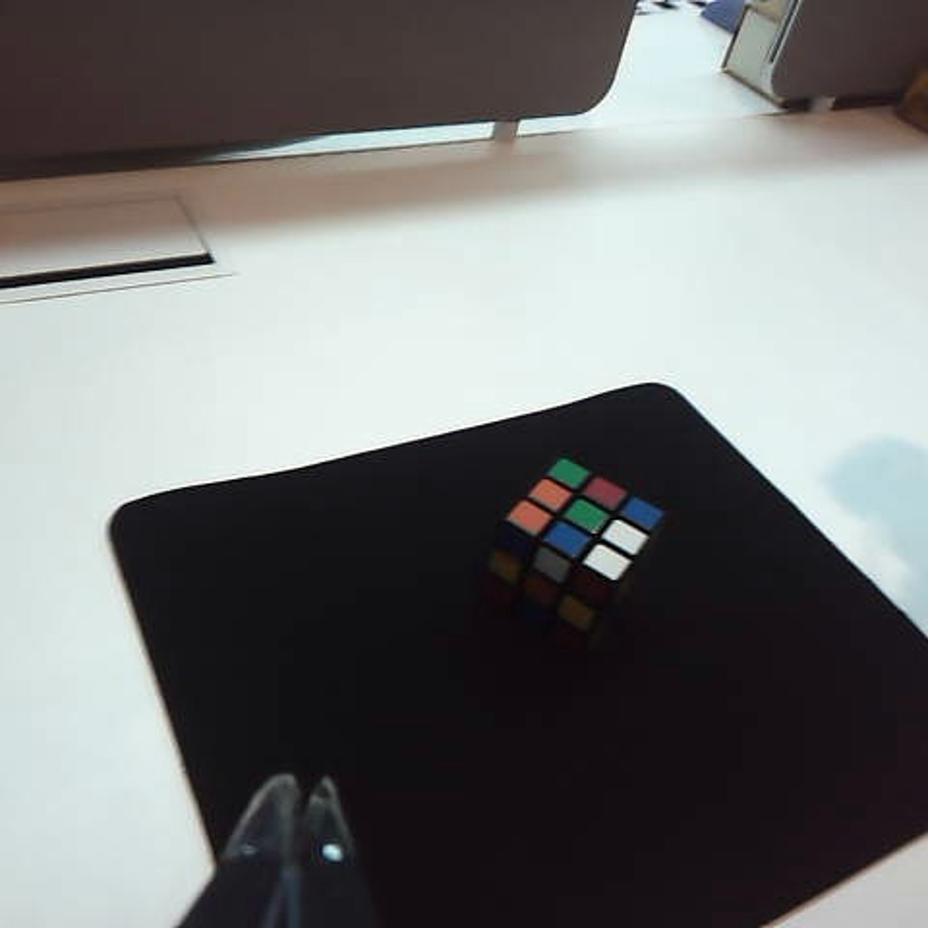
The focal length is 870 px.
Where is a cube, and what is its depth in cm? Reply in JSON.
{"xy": [571, 542], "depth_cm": 38.9}
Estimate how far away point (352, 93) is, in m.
0.709
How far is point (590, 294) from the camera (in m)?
0.648
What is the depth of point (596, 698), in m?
0.401
